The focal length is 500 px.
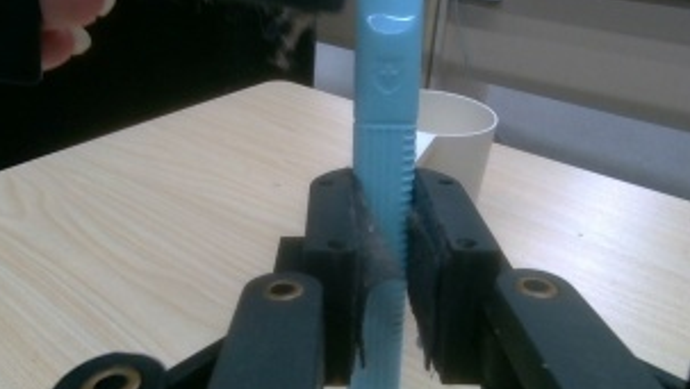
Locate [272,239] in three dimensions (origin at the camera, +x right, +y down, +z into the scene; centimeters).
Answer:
(-5.1, 3.1, 34.3)

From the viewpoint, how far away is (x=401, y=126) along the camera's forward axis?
0.262 feet

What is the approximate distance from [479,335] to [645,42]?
1.59 m

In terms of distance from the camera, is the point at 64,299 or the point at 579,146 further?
the point at 579,146

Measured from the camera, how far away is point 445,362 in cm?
7.8

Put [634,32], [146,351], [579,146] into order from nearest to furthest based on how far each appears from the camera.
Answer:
[146,351]
[634,32]
[579,146]

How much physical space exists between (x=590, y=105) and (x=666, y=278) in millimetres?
1360

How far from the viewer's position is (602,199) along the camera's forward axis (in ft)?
1.37

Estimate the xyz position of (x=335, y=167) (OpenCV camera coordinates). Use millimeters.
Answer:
(-8, -25, 438)

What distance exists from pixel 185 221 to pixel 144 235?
0.03m

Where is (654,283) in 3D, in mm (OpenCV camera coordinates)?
(202, 58, 327)

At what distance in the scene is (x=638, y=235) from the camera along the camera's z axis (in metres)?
0.37

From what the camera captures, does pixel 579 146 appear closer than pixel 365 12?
No

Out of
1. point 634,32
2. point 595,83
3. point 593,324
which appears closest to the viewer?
point 593,324

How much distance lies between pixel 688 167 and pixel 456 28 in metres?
1.16

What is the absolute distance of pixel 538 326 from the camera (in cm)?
6.2

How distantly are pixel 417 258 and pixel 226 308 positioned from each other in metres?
0.23

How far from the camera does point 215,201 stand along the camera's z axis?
380 mm

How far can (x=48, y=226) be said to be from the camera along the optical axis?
0.34 meters

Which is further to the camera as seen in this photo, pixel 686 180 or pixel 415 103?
pixel 686 180

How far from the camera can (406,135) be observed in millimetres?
80

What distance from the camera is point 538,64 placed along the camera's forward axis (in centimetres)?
155.6

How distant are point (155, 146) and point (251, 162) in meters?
0.09
